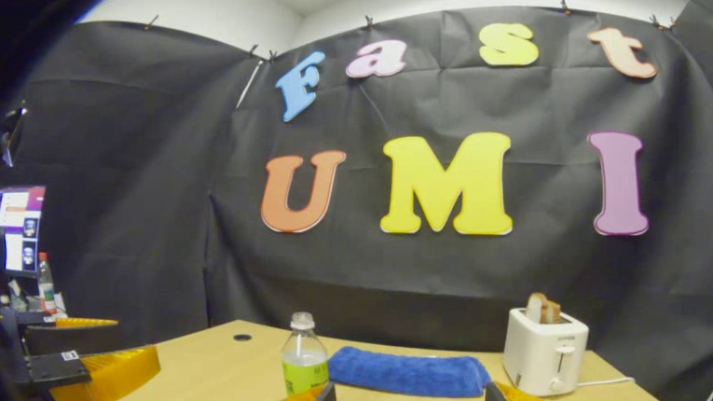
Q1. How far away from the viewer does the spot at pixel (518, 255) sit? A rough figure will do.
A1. 678 millimetres or so.

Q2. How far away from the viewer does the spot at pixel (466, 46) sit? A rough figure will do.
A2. 949 millimetres or so.

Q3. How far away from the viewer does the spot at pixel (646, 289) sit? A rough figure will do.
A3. 481 millimetres or so.

